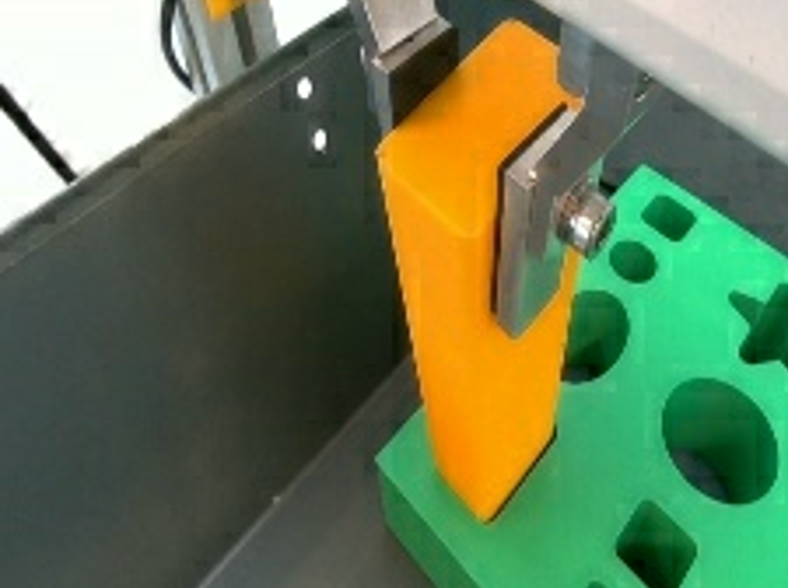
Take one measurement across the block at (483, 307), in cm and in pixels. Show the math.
True size ≈ 14.6 cm
Edges: (468, 60), (496, 511)
Size in the image = sqrt((496 - 468)^2 + (511 - 60)^2) = 452 px
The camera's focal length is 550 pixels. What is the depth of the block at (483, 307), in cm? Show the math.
Distance from the camera = focal length * true size / size in the image = 550 * 14.6 / 452 = 17.8 cm
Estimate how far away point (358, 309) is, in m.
0.309
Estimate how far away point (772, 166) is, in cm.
35.9
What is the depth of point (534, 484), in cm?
24.9
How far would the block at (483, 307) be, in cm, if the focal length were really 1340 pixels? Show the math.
Distance from the camera = focal length * true size / size in the image = 1340 * 14.6 / 452 = 43.3 cm
